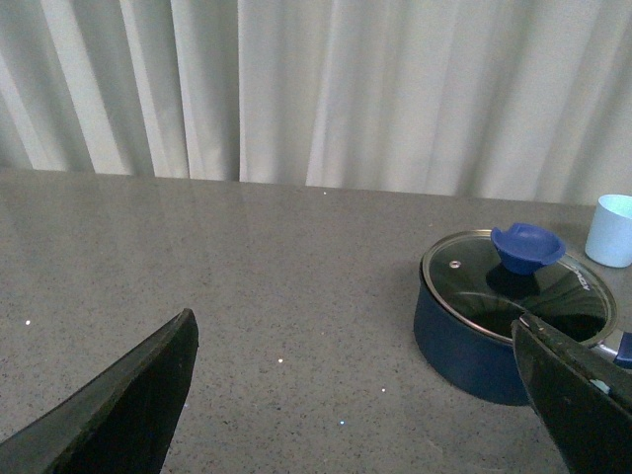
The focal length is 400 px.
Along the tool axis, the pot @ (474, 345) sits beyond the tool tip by 164 mm.
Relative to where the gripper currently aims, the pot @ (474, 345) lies 124 mm right and 168 mm down.
